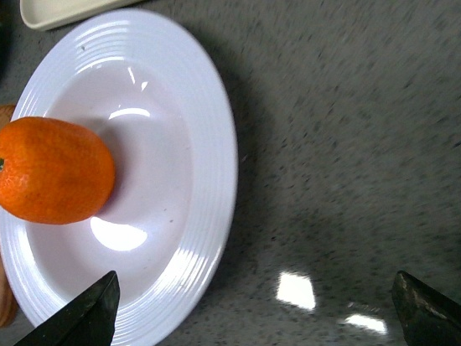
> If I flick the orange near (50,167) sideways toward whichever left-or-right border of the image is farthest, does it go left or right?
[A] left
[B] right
[B]
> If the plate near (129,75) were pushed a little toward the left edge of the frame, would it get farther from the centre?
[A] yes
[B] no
[A]
